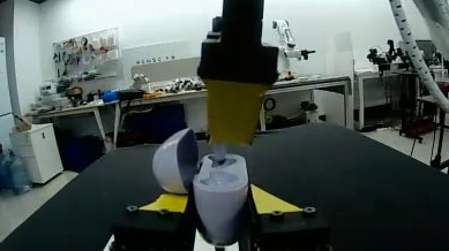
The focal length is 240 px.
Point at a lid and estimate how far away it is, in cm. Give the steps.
Pixel: (174, 158)
Edge pixels: (176, 132), (176, 194)
Apparent size = 194 - 132 = 62 px
Physical size ≈ 2.8 cm
Depth = focal length × physical size / apparent size = 240 × 2.8 / 62 = 10.8 cm
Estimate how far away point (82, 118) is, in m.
2.94
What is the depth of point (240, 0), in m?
0.08
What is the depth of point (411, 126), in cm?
221.7
